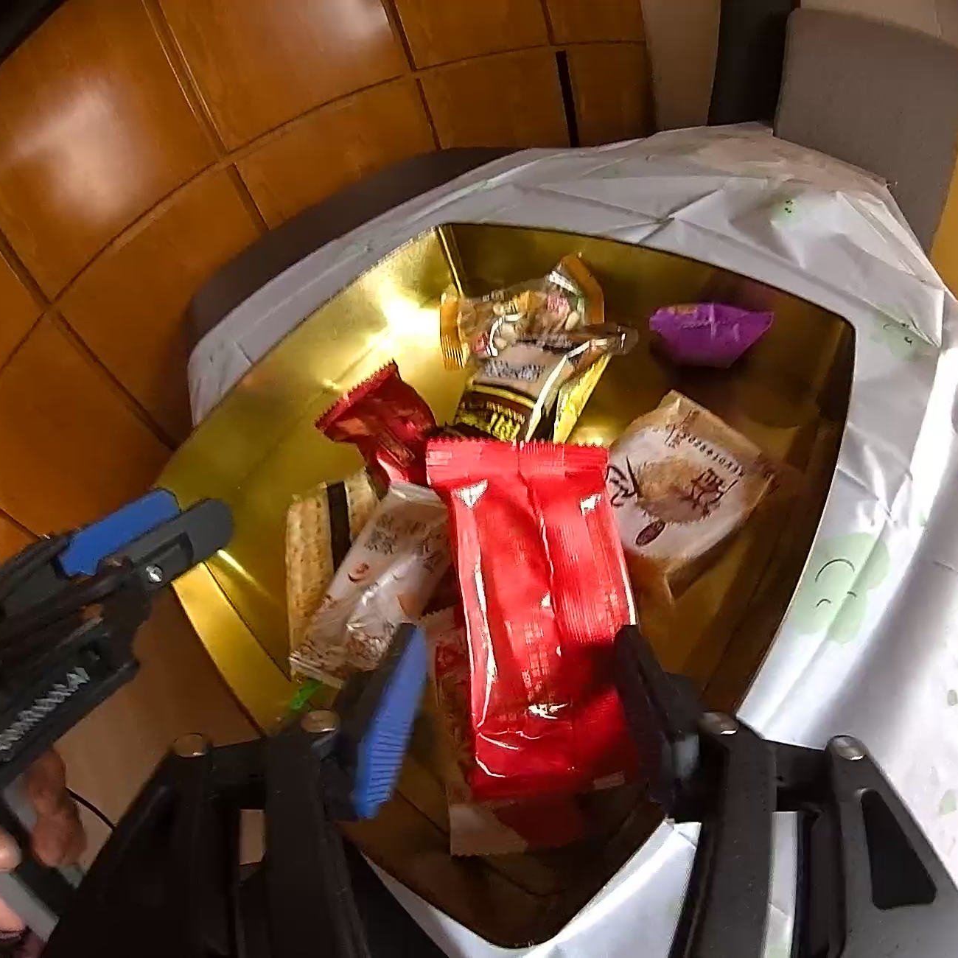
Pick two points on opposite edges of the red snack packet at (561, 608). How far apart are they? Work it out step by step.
True size ~ 4.8 cm
Endpoints: (466, 621), (632, 599)
Size in the image = sqrt((632 - 466)**2 + (621 - 599)**2) = 167 px
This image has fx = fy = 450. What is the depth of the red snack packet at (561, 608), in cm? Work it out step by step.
Distance = focal length * true size / size in the image = 450 * 4.8 / 167 = 12.9 cm
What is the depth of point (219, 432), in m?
0.218
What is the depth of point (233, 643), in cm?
16.0
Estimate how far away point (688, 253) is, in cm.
27.8
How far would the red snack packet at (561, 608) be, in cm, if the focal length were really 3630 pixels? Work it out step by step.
Distance = focal length * true size / size in the image = 3630 * 4.8 / 167 = 104.3 cm
